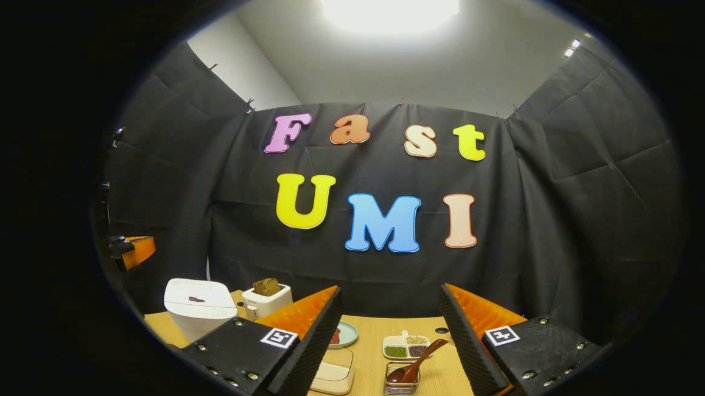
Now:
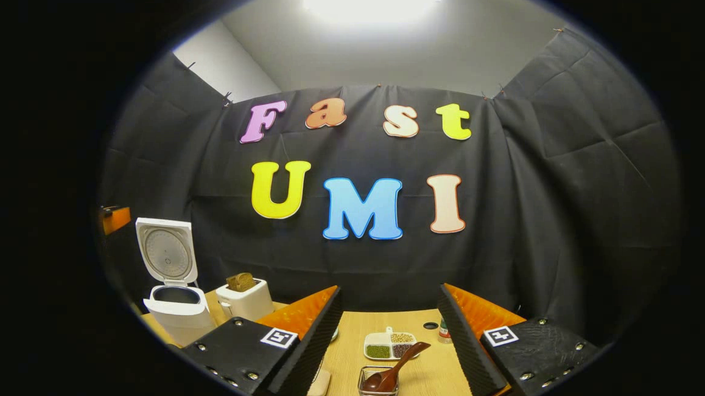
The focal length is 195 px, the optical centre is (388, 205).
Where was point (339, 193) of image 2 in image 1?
[362, 208]
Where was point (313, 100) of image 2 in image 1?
[337, 115]
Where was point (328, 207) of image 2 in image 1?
[351, 221]
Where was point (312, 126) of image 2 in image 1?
[336, 142]
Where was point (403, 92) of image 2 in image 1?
[422, 111]
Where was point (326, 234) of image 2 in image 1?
[348, 245]
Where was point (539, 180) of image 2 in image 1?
[545, 200]
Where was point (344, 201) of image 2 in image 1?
[366, 215]
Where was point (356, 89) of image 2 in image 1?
[379, 107]
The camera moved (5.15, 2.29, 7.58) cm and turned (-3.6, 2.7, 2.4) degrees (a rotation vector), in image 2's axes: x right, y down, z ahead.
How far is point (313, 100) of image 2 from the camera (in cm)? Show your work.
Same point in image 1: (337, 115)
Lens distortion: too large to triangulate
Estimated depth ≈ 94.3 cm
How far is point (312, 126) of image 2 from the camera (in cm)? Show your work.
Same point in image 1: (336, 142)
Lens distortion: too large to triangulate
Estimated depth ≈ 90.9 cm
